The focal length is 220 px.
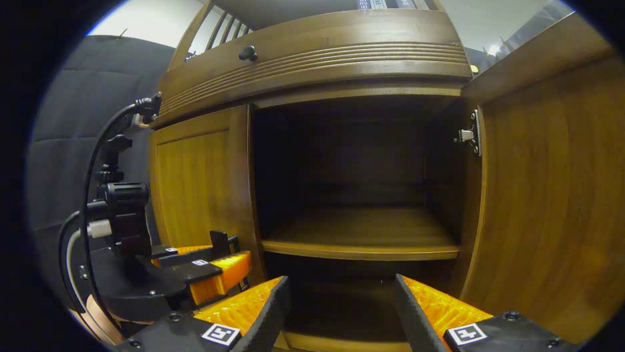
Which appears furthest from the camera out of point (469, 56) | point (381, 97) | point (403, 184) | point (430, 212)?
point (469, 56)

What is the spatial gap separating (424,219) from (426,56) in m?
0.33

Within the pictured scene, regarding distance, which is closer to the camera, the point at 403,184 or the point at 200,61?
the point at 200,61

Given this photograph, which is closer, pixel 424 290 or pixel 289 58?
pixel 424 290

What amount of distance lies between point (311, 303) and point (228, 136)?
0.52 m

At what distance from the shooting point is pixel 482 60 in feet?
2.40

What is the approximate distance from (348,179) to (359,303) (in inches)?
15.77

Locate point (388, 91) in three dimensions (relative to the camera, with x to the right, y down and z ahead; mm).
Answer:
(85, -114, 221)

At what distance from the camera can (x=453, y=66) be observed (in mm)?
179

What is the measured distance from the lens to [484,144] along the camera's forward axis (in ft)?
0.53

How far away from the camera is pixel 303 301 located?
0.51 m

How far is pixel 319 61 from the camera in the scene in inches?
9.13

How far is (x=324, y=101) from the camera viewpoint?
0.26 metres

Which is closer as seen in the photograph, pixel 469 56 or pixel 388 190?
pixel 388 190

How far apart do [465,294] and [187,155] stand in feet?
1.49

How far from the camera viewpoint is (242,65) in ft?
0.88

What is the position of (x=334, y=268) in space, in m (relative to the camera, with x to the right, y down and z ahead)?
(0.064, 0.339, 0.632)

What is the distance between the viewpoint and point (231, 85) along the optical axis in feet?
0.90

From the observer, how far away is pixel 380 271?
1.944 feet

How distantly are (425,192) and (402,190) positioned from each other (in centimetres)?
6.8

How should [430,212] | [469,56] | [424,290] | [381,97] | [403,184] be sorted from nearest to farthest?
[424,290] < [381,97] < [430,212] < [403,184] < [469,56]

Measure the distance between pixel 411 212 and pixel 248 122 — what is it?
385mm

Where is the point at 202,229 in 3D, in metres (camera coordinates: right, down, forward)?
(-0.180, 0.093, 0.305)
